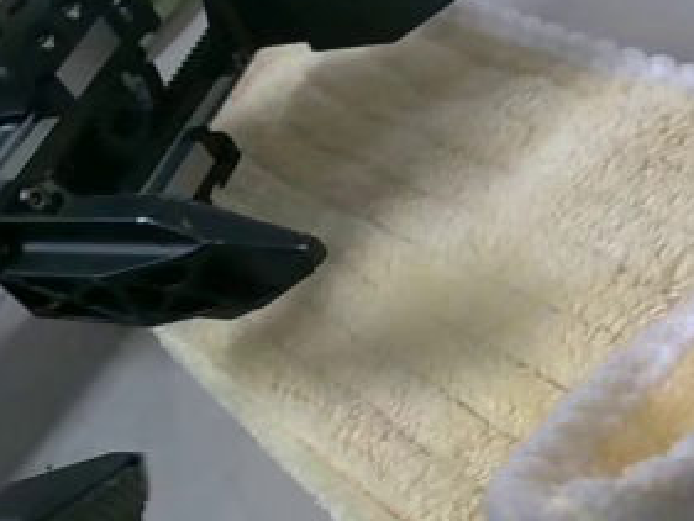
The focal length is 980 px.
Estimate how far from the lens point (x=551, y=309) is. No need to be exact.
It's roughly 190 mm from the lens.
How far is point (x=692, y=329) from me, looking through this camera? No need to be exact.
134 mm from the camera.
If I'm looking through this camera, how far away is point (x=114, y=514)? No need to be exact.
Maybe 92 mm.
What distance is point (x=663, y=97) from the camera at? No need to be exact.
It's roughly 210 mm from the lens.
